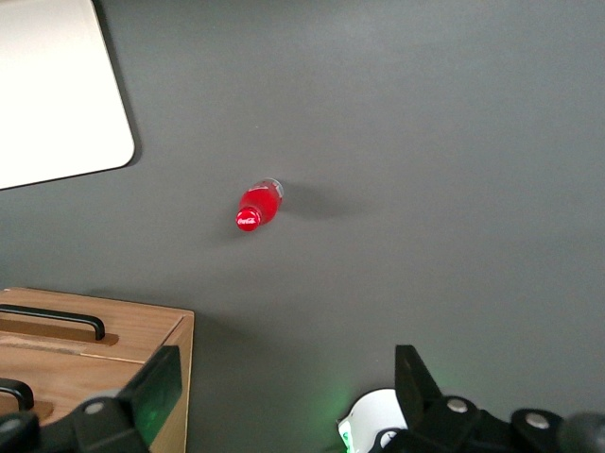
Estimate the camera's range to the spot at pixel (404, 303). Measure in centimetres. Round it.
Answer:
66 cm from the camera.
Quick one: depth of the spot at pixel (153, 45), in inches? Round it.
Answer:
Somewhere near 22 in.
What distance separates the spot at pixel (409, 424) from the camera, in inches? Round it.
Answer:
Roughly 5 in from the viewpoint.
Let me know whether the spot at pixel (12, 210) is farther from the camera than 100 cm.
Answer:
no
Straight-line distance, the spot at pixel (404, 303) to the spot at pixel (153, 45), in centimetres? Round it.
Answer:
59 cm or so.
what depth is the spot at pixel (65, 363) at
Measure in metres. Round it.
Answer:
I'd estimate 0.49 m.
